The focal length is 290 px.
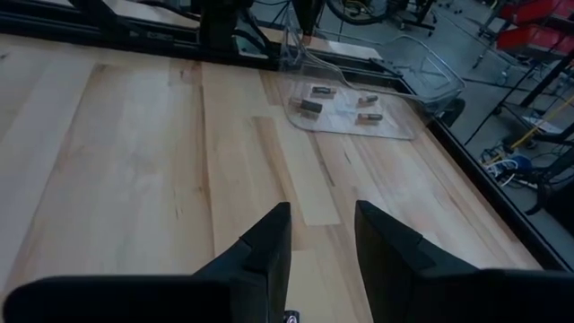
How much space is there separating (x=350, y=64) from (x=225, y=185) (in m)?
0.412

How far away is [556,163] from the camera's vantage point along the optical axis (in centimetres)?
205.4

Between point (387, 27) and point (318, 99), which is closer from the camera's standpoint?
point (318, 99)

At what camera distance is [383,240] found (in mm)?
75

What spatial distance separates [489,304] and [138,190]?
0.940 ft

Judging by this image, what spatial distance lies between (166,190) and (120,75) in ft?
0.659

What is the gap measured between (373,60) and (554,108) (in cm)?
340.3

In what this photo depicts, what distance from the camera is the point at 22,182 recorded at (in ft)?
0.808

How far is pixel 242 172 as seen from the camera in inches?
12.76

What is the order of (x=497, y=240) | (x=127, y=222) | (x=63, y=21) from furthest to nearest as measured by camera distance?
(x=63, y=21), (x=497, y=240), (x=127, y=222)

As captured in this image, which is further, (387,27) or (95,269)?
(387,27)

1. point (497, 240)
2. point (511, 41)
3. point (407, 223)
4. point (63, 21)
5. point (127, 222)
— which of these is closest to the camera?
point (127, 222)

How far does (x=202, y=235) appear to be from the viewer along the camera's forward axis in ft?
0.853

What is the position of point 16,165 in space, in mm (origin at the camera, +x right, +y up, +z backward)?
(-239, -2, -256)

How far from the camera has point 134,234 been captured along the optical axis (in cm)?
24.2

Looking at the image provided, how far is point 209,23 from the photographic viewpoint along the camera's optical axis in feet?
1.425

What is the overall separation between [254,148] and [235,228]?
11.4cm

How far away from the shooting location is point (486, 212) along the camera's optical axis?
399 mm

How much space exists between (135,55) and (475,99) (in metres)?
3.267

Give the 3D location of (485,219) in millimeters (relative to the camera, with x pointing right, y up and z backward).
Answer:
(263, -75, -388)

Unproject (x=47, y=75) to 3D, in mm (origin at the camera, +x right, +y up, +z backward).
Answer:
(-285, 103, -343)

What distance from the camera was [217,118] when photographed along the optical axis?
0.376 meters

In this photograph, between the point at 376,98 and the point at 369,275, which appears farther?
the point at 376,98
